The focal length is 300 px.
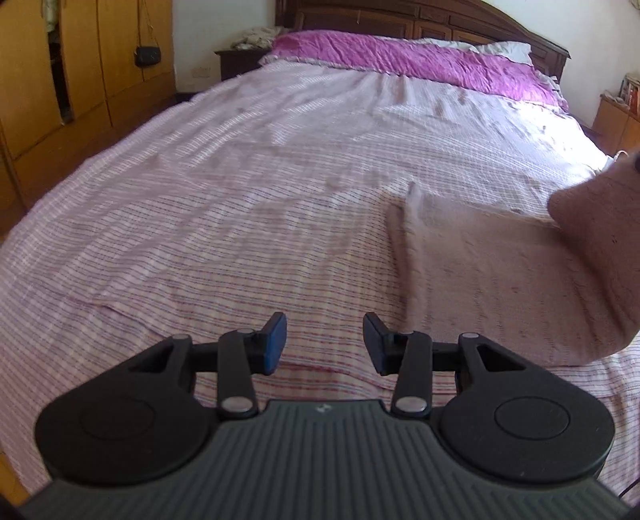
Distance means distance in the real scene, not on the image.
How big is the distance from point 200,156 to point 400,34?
1.77m

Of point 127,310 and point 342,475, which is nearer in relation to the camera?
point 342,475

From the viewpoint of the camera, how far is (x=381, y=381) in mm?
198

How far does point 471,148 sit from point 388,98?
388 millimetres

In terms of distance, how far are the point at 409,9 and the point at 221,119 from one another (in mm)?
1719

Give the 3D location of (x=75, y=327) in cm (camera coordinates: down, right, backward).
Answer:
(7.4, -23.2, -19.8)

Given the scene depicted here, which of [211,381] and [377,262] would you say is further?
[377,262]

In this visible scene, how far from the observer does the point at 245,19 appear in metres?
1.67

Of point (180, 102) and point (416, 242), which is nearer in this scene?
point (416, 242)

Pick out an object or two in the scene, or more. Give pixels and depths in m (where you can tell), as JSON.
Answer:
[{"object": "wooden wardrobe", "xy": [80, 68]}, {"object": "pink knit sweater", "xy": [500, 280], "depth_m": 0.277}, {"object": "checked bedsheet", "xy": [240, 208], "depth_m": 0.344}]

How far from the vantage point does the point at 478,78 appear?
1.21m

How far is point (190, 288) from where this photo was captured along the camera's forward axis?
25.2 centimetres

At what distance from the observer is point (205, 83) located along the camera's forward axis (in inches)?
81.14

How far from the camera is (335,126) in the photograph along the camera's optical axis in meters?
0.58

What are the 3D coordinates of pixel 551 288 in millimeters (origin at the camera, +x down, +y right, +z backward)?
(48, 265, -270)

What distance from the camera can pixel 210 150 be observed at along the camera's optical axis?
464mm

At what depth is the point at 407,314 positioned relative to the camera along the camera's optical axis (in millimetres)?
238

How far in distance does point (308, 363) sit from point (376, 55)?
56.97 inches
